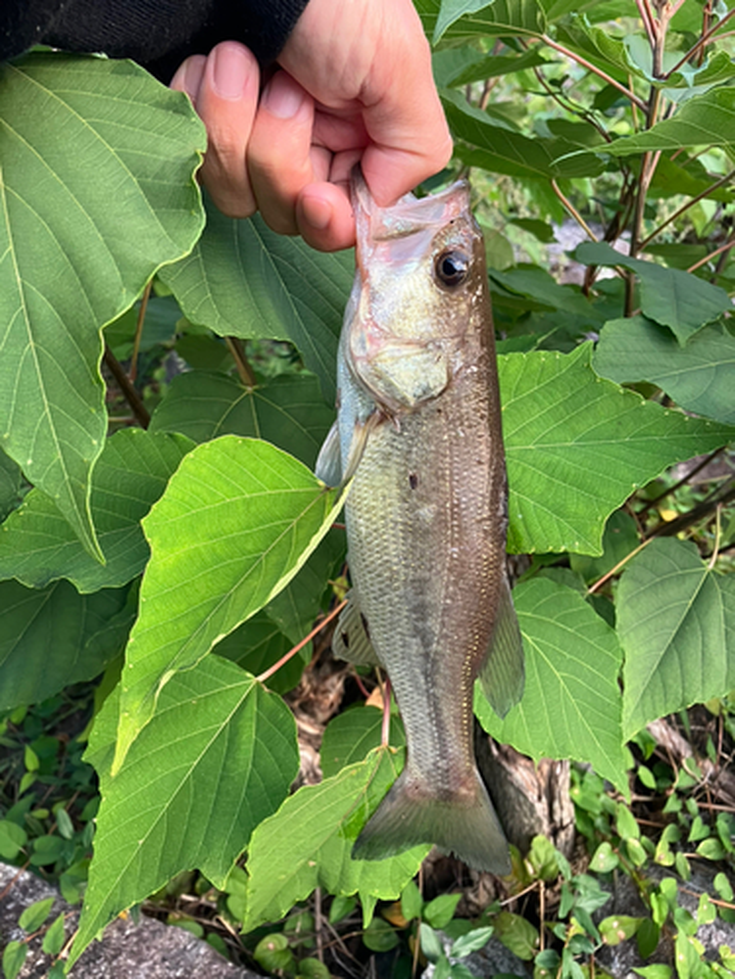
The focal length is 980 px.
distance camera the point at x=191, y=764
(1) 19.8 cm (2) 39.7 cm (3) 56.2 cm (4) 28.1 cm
2
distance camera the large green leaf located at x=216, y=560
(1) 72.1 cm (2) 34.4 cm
2
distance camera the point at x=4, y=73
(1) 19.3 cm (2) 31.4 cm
2
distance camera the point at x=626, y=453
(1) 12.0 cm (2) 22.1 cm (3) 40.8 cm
3
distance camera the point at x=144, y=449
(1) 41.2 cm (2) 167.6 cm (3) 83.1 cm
1
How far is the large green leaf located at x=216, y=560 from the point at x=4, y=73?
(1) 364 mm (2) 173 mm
2
